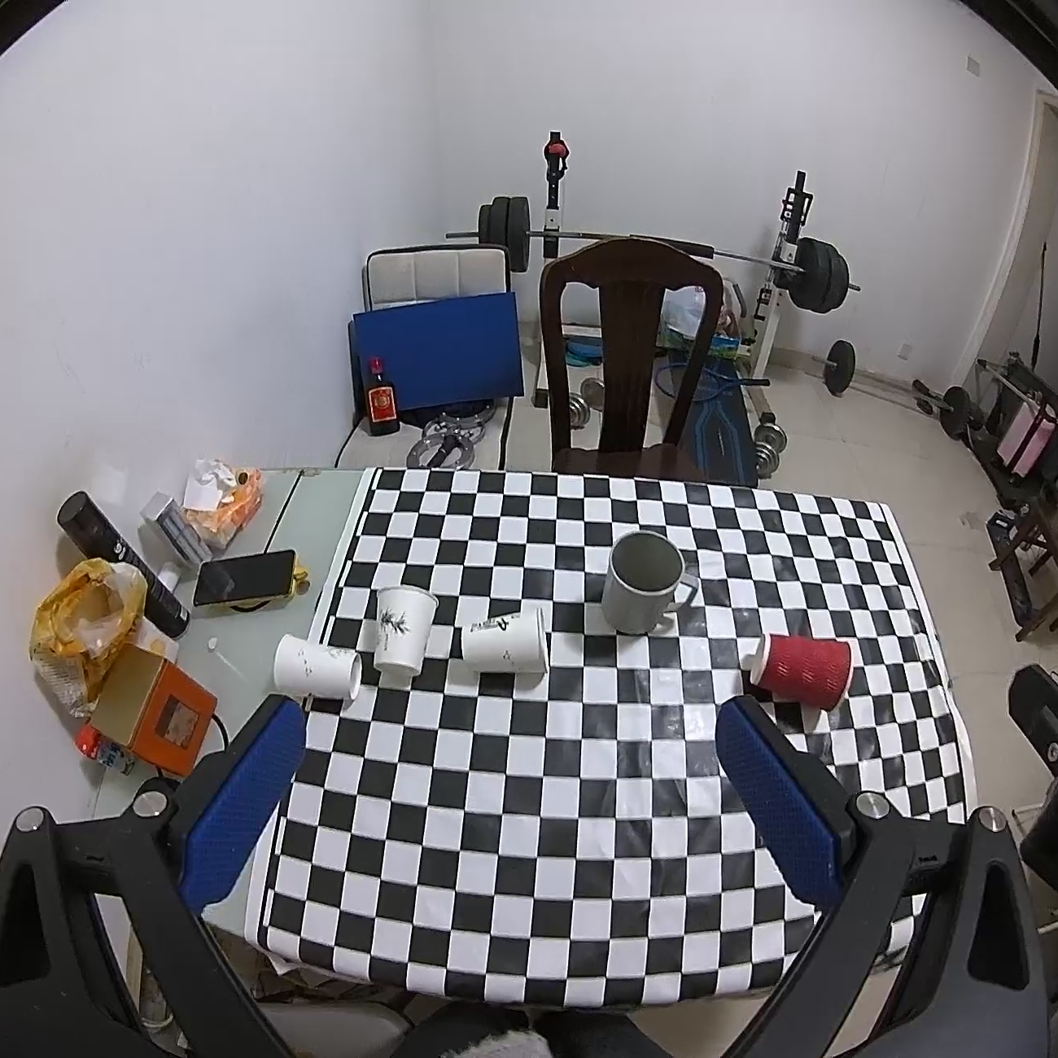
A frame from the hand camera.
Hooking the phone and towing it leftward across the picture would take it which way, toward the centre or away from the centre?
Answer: Away from the centre.
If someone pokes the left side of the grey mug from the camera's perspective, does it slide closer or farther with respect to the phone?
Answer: Farther.
